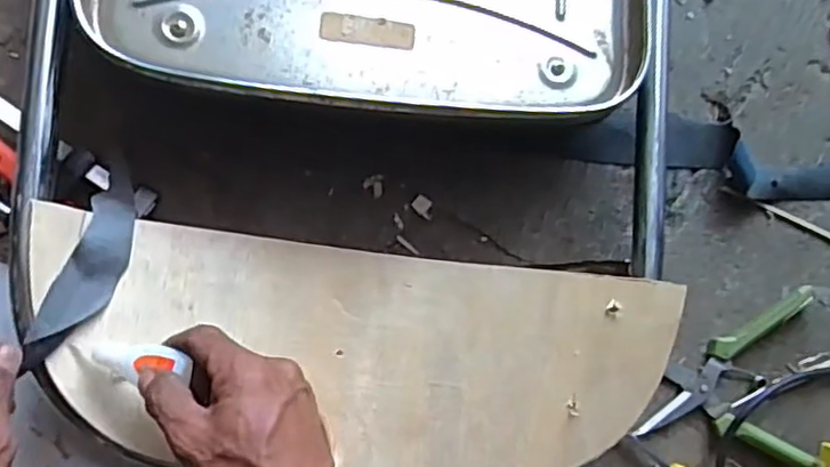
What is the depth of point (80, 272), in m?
0.435
